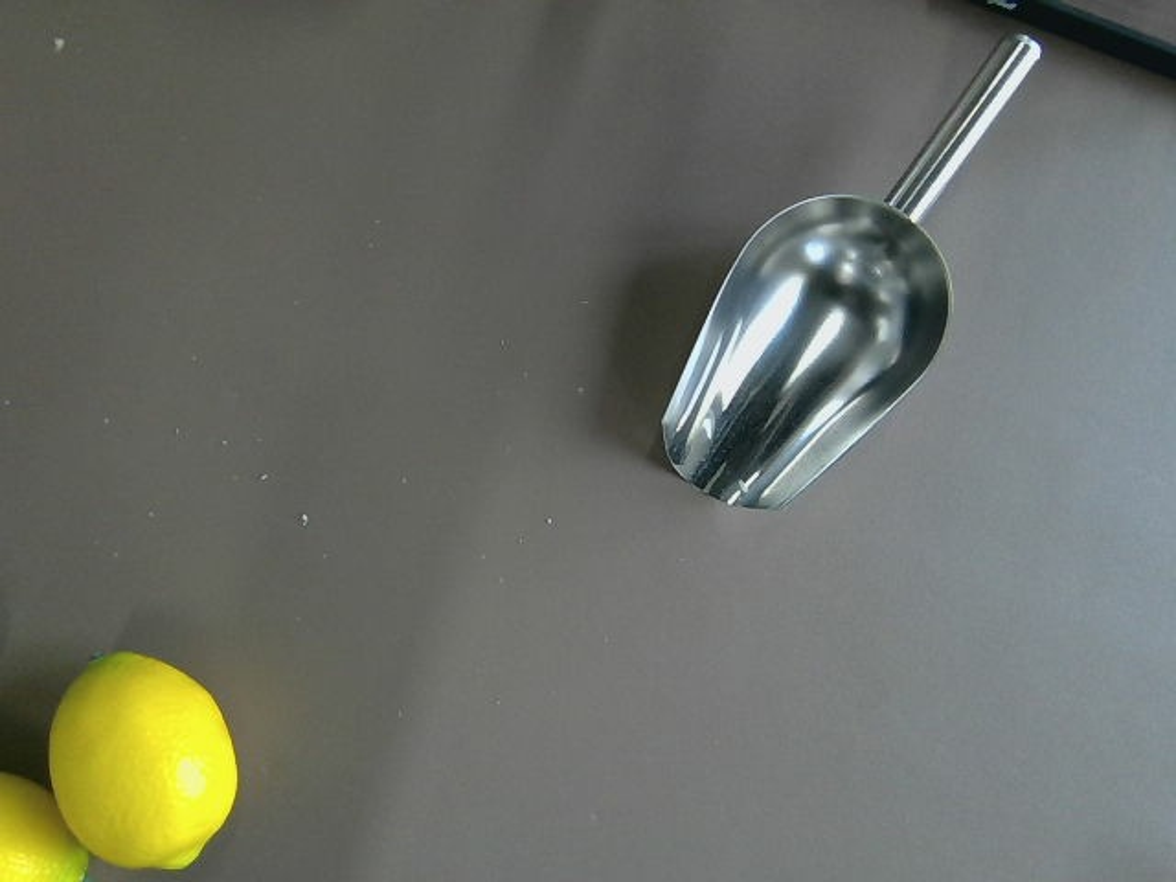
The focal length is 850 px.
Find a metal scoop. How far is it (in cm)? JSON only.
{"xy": [827, 320], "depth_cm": 39.1}
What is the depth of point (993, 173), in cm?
42.0
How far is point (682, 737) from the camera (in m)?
0.397
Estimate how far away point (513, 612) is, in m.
0.397
